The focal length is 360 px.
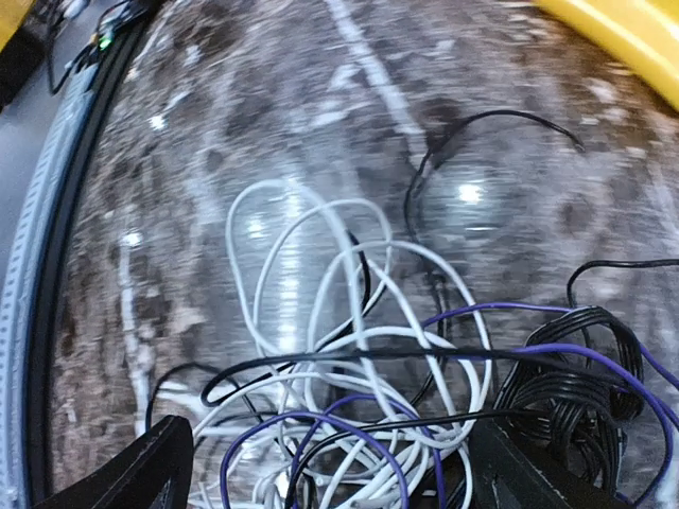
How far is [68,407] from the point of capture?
0.17 meters

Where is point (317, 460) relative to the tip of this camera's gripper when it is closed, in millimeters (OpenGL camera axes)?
(-5, -25, -28)

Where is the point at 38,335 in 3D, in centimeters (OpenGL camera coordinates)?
(-21.5, -5.9, -20.6)

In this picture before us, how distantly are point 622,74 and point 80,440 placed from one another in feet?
1.18

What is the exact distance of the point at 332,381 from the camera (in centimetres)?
12.6

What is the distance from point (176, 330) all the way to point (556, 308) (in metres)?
0.16

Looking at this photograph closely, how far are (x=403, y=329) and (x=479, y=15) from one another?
0.17 m

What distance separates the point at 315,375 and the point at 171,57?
26.6 cm

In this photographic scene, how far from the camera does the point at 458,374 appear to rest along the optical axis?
0.380 feet

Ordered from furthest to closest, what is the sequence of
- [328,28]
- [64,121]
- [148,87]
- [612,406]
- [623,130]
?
[64,121], [148,87], [328,28], [623,130], [612,406]

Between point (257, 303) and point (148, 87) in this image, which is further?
point (148, 87)

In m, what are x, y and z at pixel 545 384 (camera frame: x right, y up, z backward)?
(0.067, -0.040, -0.094)

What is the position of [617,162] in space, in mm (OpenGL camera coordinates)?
(119, 38, -114)

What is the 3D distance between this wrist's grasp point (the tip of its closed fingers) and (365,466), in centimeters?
3.2

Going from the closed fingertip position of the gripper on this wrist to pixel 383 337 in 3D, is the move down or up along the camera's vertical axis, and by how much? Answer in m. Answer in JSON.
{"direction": "up", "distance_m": 0.022}

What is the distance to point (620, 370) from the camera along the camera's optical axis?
0.277 feet

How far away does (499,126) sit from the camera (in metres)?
0.14

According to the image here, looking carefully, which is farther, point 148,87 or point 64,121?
point 64,121

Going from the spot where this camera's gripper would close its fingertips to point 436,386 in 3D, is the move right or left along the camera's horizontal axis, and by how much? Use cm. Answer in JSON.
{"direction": "right", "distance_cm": 3.7}

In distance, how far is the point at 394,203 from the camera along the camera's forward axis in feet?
0.47

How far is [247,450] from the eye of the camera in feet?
0.43

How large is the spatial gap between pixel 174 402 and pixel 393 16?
236 millimetres

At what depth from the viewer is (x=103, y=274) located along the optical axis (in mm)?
194

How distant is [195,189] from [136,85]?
156 millimetres

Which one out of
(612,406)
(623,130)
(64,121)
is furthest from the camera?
(64,121)

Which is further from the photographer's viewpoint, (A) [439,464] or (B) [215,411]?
(B) [215,411]

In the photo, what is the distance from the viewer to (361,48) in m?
0.18
